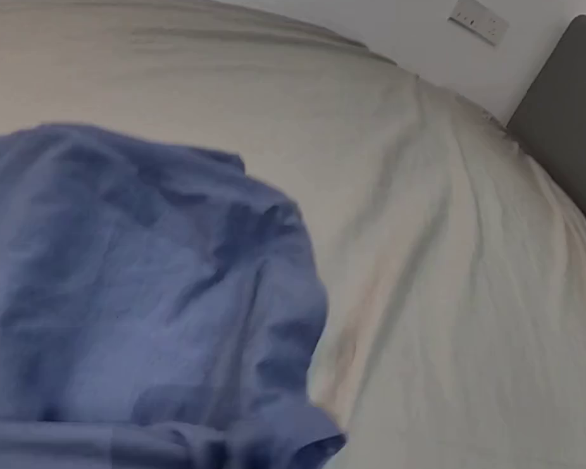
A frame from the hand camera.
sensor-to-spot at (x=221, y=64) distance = 47 cm.
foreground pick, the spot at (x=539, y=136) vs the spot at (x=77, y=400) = The spot at (x=77, y=400).
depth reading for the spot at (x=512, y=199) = 52 cm.
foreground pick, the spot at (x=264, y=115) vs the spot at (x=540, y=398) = The spot at (x=540, y=398).
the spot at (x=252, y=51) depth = 56 cm.
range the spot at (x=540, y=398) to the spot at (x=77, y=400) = 34 cm.
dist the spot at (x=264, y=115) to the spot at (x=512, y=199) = 41 cm.
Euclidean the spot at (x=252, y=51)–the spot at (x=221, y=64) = 12 cm.
